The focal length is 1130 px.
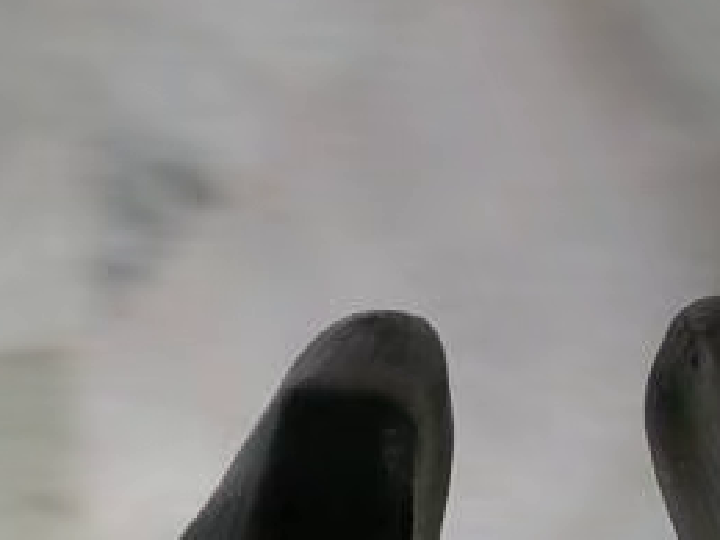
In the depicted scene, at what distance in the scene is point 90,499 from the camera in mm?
791

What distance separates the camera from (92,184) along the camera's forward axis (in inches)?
30.80

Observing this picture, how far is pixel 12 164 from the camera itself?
0.80m

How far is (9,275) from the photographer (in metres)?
0.81

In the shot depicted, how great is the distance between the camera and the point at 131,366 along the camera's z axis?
2.549 ft

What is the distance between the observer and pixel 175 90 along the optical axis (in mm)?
764

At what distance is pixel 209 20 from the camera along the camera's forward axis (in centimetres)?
75.7

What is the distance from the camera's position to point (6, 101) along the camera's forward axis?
80.1 centimetres

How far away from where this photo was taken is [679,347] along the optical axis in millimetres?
94
